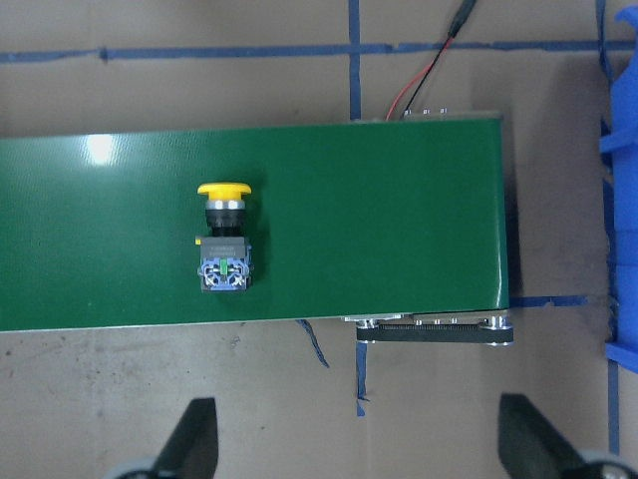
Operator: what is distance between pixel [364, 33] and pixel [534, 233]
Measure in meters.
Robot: about 0.246 meters
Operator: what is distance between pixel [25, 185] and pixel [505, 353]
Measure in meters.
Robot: about 0.439 meters
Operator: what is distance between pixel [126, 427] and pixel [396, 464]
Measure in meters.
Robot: about 0.254 meters
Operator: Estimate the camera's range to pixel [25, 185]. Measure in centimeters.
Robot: about 36.4 centimeters
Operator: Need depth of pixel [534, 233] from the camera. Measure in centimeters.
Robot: about 43.6 centimeters
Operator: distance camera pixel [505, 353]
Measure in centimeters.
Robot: about 43.5 centimeters
